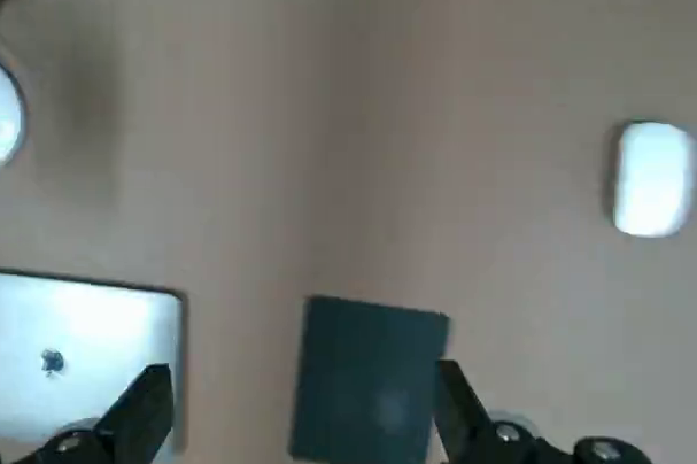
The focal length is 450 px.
**Quick check: fingertips to the white mouse at (655, 178), along the approach axis, how far?
(1) 287 mm (2) 132 mm**
1

**Is the white mouse at (655, 178) located at the right of the gripper, in this picture?
(1) No (2) Yes**
2

**In the wrist camera's image, what's the vertical gap between the white mouse at (655, 178) and the gripper's pointing direction?
(1) 52 mm up (2) 52 mm down**
1

